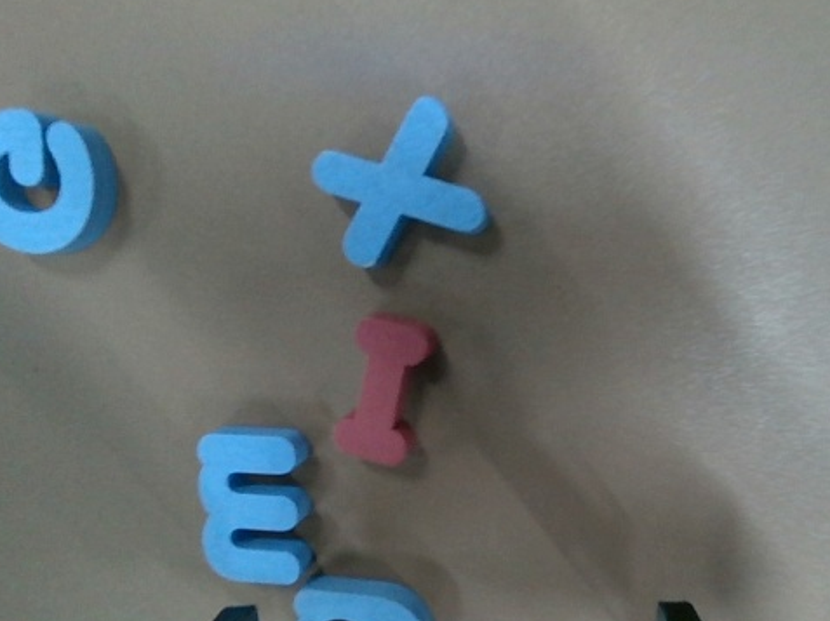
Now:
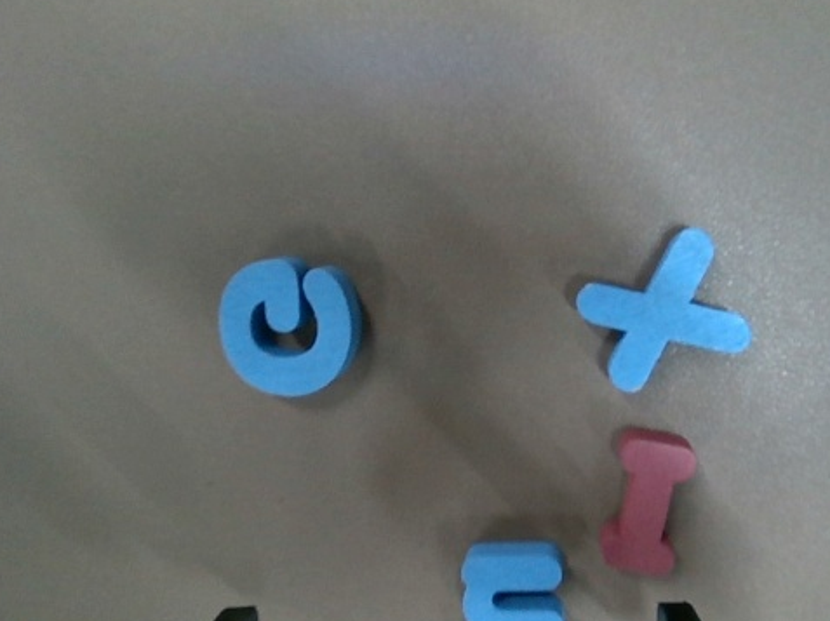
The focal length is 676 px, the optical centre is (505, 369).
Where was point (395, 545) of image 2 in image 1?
[144, 423]
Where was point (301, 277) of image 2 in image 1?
[45, 129]
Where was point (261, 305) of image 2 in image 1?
[5, 156]
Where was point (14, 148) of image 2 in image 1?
out of view
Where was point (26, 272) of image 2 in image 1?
out of view
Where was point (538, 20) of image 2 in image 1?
out of view
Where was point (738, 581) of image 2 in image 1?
[486, 480]
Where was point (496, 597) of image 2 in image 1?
[232, 479]
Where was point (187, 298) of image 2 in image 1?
out of view
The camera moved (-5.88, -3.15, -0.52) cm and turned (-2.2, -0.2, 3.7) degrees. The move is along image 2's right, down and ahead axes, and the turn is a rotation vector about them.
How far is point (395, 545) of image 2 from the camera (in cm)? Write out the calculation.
Match in image 1: (144, 423)
Lens distortion: small
Without the rotation = (144, 423) rotated by (2.2, 0.2, -3.7) degrees = (151, 420)
Parallax in x = 151 − 395 = -244 px
Pixels from centre = 151 − 505 = -354 px
Depth = (focal length × move right − pixels from centre × move ahead) / parallax = (676 × (-5.88) − (-354) × (-0.52)) / (-244) = (-3974.88 − 184.08) / (-244) = -4158.96 / (-244) = 17.0 cm
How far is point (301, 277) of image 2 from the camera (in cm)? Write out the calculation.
Match in image 1: (45, 129)
Lens distortion: small
Without the rotation = (45, 129) rotated by (2.2, 0.2, -3.7) degrees = (27, 131)
Parallax in x = 27 − 301 = -274 px
Pixels from centre = 27 − 505 = -478 px
Depth = (focal length × move right − pixels from centre × move ahead) / parallax = (676 × (-5.88) − (-478) × (-0.52)) / (-274) = (-3974.88 − 248.56) / (-274) = -4223.44 / (-274) = 15.4 cm
